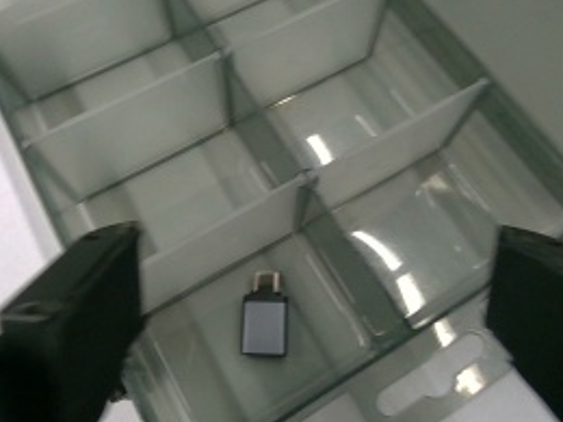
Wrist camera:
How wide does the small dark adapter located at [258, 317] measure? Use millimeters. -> about 14 millimeters
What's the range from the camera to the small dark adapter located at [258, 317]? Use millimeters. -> about 147 millimeters
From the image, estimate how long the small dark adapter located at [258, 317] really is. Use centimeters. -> about 2.7 centimeters
